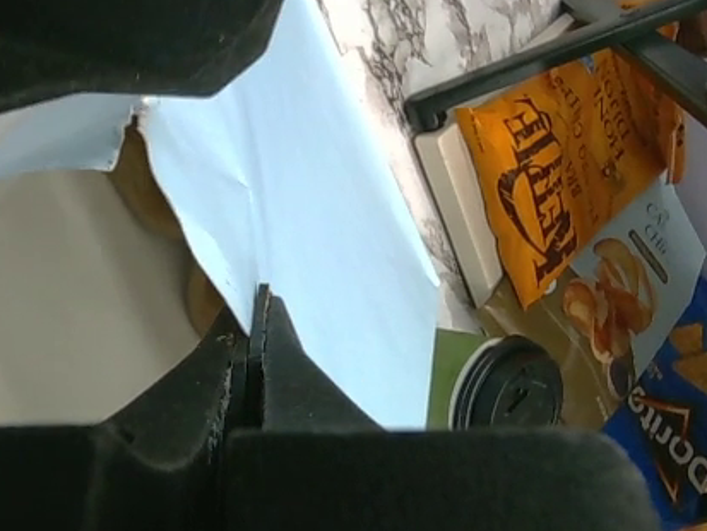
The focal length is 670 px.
The range from the camera to the spot at pixel (207, 418) is 3.2 in.
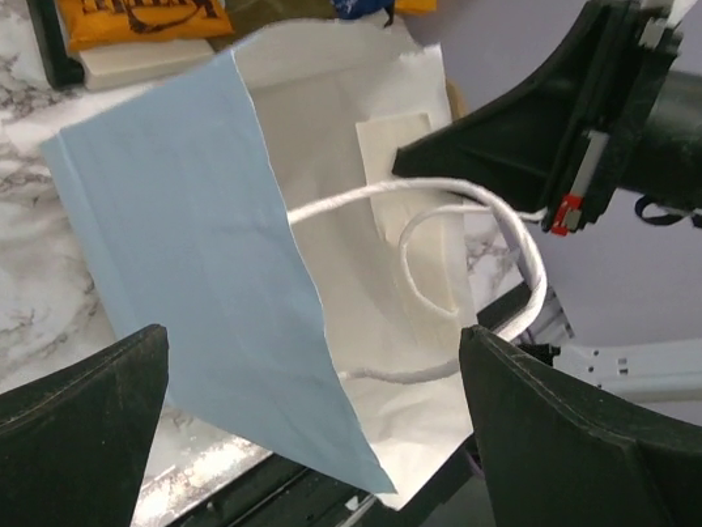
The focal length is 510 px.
The range from the camera to the spot at pixel (392, 4) is 30.1 in.
